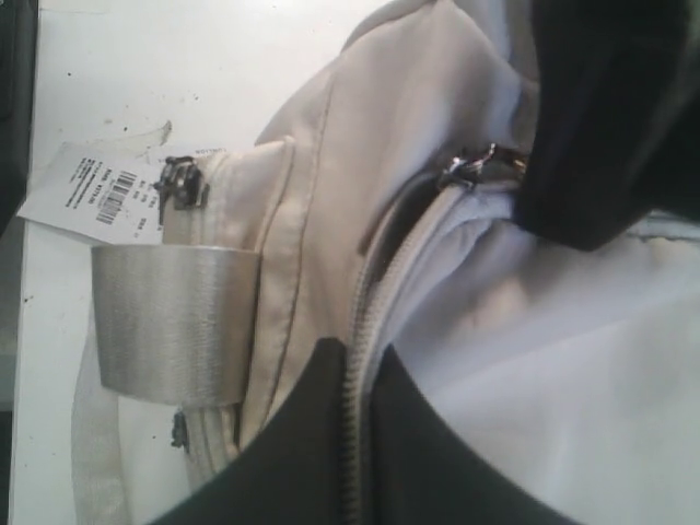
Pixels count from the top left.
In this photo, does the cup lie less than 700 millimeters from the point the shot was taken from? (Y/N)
No cup in view.

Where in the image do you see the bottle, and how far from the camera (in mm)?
Not found.

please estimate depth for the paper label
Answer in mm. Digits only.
280

